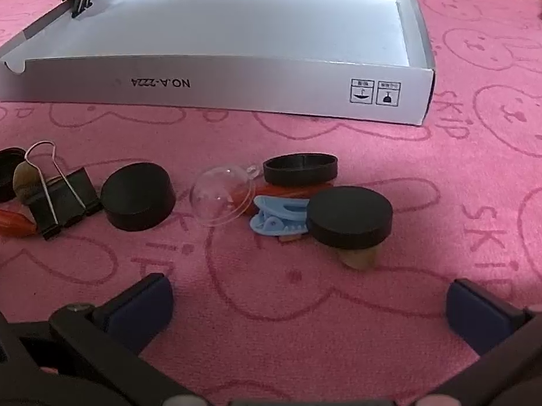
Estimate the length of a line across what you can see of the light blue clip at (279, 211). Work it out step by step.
Physical span ≈ 1.6 cm
Endpoints: (277, 236), (281, 197)
Apparent span = √((281 − 277)² + (236 − 197)²) = 39 px
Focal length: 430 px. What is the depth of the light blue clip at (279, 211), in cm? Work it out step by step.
Depth = focal length × physical span ÷ apparent span = 430 × 1.6 ÷ 39 = 17.6 cm
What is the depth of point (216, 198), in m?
0.189
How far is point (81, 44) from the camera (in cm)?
31.6
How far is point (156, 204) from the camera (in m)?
0.176
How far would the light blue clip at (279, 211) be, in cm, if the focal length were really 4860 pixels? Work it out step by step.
Depth = focal length × physical span ÷ apparent span = 4860 × 1.6 ÷ 39 = 199.4 cm
